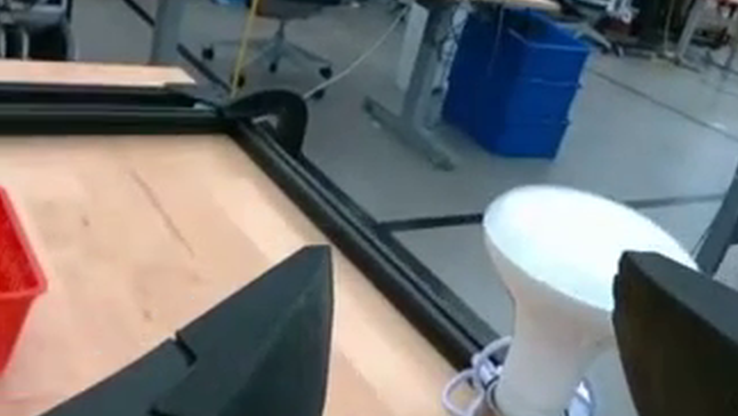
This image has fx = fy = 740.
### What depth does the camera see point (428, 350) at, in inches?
19.8 inches.

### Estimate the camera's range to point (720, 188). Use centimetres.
362.1 centimetres.

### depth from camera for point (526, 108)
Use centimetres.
329.4 centimetres.

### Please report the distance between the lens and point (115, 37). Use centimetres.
311.0 centimetres.

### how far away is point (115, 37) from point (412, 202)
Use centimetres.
147.7 centimetres.

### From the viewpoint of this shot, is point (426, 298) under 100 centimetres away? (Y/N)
Y.

